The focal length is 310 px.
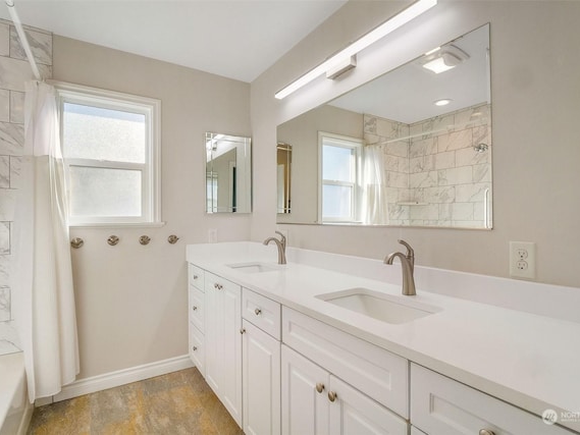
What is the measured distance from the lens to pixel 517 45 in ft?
3.47

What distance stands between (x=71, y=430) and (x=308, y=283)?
5.22ft

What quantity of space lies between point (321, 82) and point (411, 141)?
0.80m

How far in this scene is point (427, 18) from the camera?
1.32 m

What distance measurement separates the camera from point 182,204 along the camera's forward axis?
7.91 ft

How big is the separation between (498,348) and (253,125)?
2401 mm

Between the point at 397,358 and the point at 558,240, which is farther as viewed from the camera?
the point at 558,240

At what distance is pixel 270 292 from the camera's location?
1.32 meters

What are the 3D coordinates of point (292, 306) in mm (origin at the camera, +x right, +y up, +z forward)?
(8, -343, 1188)

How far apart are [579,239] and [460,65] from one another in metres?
0.76

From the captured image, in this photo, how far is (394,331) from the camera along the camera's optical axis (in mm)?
854

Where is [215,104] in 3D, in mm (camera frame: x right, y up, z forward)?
(-620, 942, 2570)

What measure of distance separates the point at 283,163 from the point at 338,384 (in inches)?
63.2

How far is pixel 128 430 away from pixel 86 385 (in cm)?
59

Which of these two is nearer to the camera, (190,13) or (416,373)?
(416,373)

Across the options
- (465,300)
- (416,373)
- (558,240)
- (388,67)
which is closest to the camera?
(416,373)

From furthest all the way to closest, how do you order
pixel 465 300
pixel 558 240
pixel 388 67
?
1. pixel 388 67
2. pixel 465 300
3. pixel 558 240

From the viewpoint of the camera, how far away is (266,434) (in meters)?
1.34

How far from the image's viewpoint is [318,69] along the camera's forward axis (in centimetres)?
182

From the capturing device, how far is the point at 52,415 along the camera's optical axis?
187 cm

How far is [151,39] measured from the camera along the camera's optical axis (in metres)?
2.08

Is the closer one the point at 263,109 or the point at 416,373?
the point at 416,373

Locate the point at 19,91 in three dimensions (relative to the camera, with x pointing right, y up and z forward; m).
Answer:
(-1.66, 0.78, 1.90)
